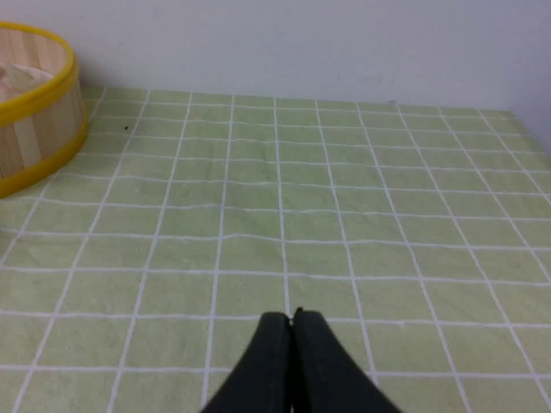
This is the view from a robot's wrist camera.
- In this image, which is closer: the point at (500, 323) or the point at (470, 157)?
- the point at (500, 323)
- In this image, which is closer: the point at (294, 187) or the point at (38, 80)?
- the point at (294, 187)
- Give me the range from the camera to the point at (341, 236).
- ~40.0 cm
- How far is it from the point at (500, 323) over to the point at (470, 157)?
- ~22.8 cm
